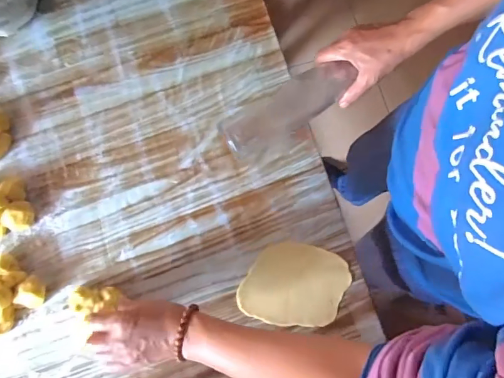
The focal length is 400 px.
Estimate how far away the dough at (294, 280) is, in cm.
56.3
